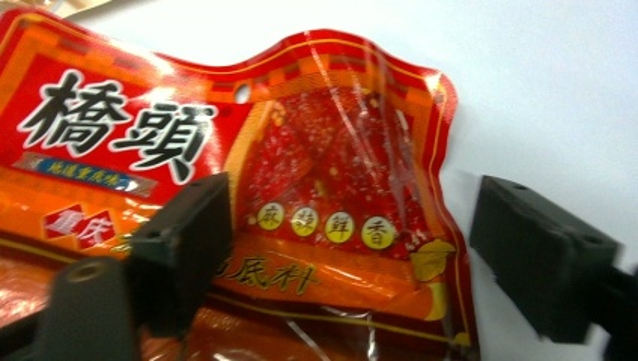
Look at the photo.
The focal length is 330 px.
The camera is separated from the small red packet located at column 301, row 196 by 0.090m.
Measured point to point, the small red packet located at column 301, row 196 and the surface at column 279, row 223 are 0.010m apart.
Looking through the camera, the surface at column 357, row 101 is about 0.097m away.
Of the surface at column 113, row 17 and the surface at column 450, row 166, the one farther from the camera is the surface at column 113, row 17.
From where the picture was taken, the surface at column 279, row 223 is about 0.089m away.
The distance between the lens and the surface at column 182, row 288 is 0.067m.
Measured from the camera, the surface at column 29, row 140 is 0.105m away.
